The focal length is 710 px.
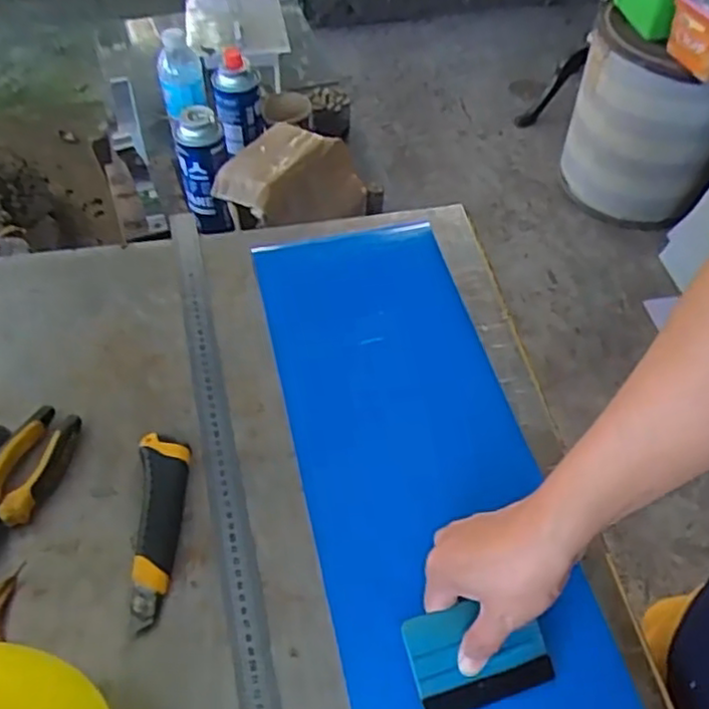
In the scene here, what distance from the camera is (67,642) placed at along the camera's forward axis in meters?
0.53

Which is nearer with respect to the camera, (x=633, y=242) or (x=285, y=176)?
(x=285, y=176)

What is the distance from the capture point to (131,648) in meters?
0.52

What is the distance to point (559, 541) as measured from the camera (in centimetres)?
43.2

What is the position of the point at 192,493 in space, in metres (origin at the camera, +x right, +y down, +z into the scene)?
(-0.135, 0.116, 0.591)

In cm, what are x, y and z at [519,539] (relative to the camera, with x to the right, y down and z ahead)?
(10.4, 11.6, 44.6)

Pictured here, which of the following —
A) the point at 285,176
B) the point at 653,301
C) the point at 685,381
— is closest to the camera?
the point at 685,381

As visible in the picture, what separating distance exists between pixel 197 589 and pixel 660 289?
1468 millimetres

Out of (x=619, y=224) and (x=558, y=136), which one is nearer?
(x=619, y=224)

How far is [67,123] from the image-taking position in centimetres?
209.0

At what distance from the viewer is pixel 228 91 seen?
0.97 m

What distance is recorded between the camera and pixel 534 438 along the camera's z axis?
24.70 inches

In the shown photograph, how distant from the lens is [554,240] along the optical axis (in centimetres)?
180.7

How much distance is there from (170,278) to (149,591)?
0.32 metres

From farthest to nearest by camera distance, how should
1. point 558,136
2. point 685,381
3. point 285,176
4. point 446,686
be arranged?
point 558,136 > point 285,176 > point 446,686 > point 685,381

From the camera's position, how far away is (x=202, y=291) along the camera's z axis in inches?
28.36

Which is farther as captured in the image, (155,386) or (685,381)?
(155,386)

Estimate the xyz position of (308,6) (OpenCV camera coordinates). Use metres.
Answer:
(-0.151, -1.149, 2.346)

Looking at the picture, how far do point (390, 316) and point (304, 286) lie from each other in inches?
3.87

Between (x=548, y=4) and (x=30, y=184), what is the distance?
1894 mm

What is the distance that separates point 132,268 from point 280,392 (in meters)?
0.21

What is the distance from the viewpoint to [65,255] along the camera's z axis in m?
0.74

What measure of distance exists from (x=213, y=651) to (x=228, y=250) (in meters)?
0.41
